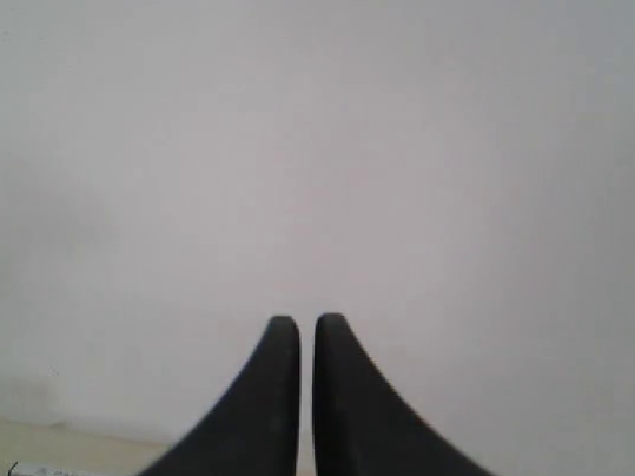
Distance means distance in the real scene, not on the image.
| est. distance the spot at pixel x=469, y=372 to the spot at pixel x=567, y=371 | 11 cm |
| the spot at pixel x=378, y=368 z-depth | 68 cm |
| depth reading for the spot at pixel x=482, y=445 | 71 cm |
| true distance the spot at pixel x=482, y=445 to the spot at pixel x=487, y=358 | 11 cm |
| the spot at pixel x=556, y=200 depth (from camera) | 63 cm |
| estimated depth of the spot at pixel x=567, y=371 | 68 cm |
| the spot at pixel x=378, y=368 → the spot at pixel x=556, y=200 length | 27 cm |
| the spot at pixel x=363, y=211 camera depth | 64 cm |
